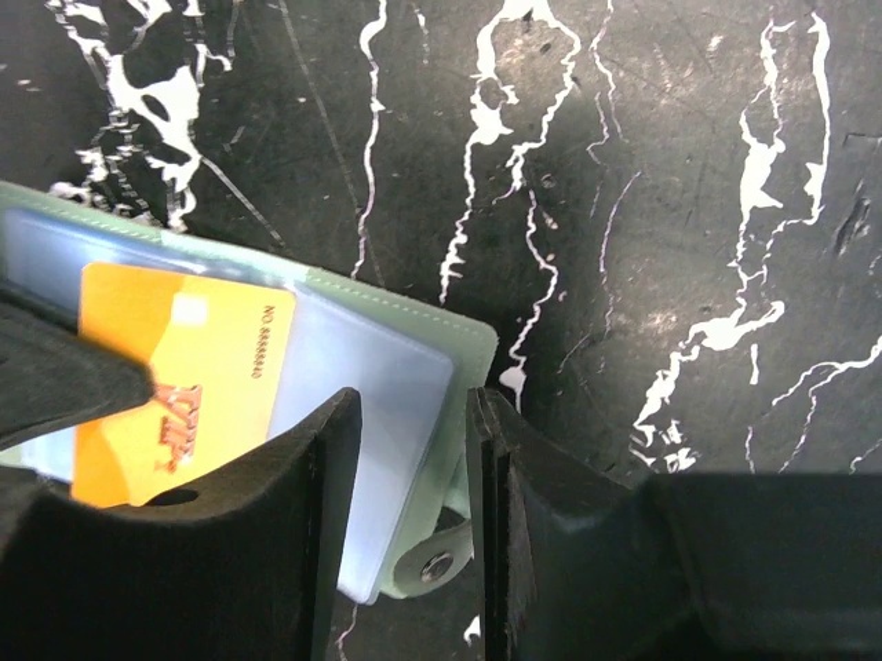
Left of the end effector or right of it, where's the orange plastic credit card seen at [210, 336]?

Left.

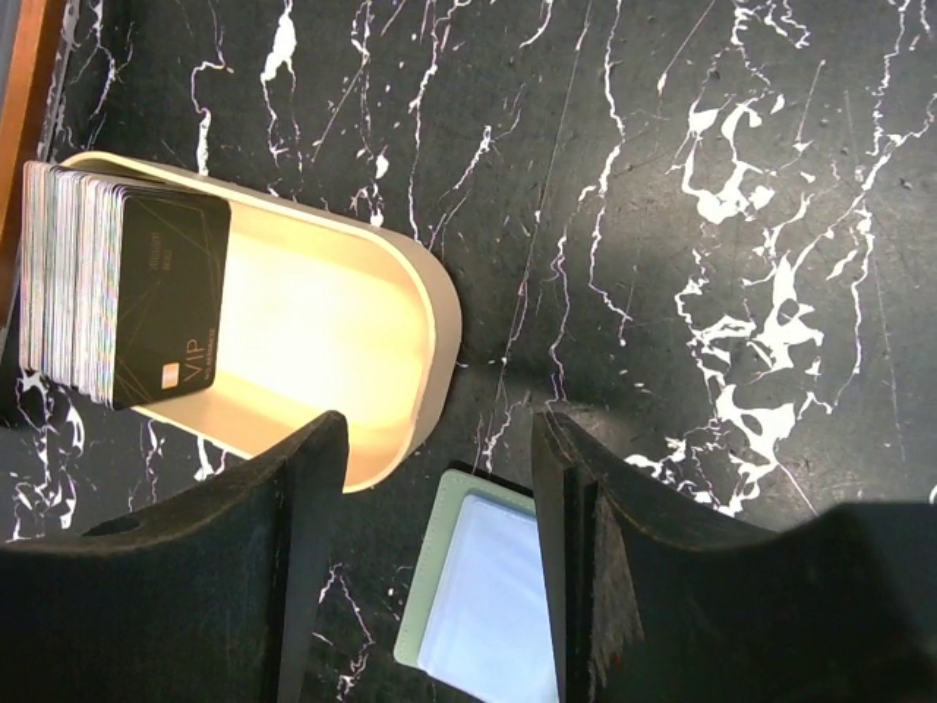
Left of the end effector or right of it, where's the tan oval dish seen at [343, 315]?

Left.

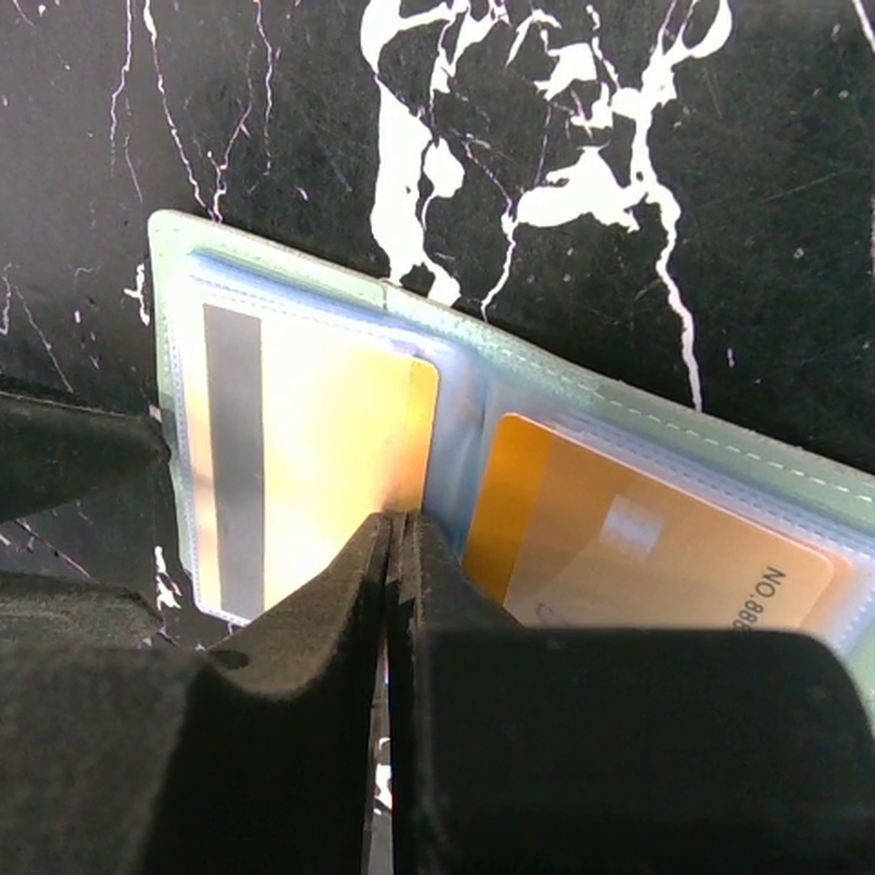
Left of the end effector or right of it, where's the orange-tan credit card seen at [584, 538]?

Right.

